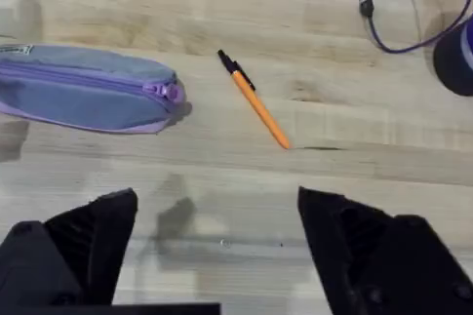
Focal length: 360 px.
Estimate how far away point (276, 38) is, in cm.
45.3
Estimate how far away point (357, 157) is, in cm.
44.5
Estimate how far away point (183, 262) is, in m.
0.410
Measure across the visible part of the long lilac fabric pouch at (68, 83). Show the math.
True size ≈ 8.1 cm
Opposite edges: (63, 124), (74, 48)
Size in the image = √((74 - 63)² + (124 - 48)²) = 77 px
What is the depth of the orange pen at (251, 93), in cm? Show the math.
True size ≈ 14.5 cm
Opposite edges: (221, 50), (289, 148)
Size in the image = √((289 - 221)² + (148 - 50)²) = 119 px
Distance = focal length · true size / size in the image = 360 · 14.5 / 119 = 43.9 cm
